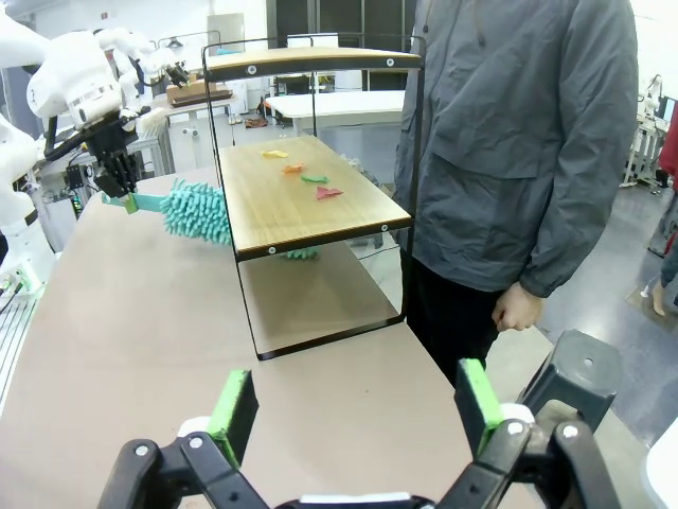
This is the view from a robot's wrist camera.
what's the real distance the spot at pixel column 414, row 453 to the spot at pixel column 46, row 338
approximately 571 mm

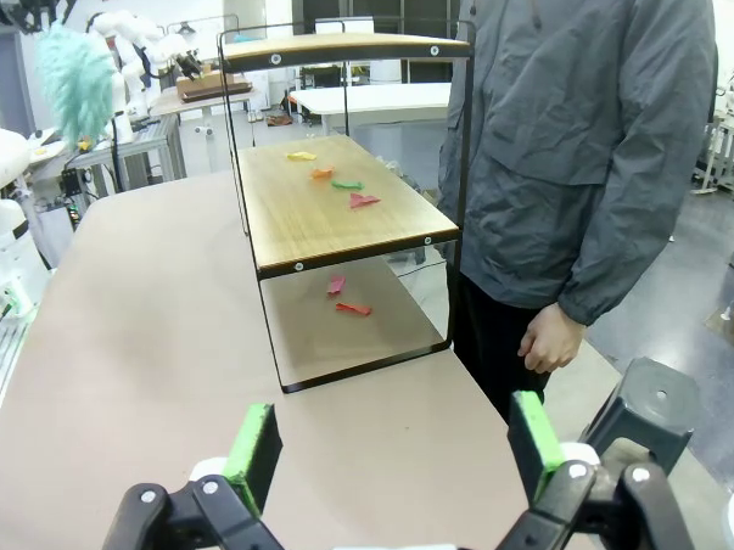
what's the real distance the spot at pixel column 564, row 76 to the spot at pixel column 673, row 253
approximately 2444 mm

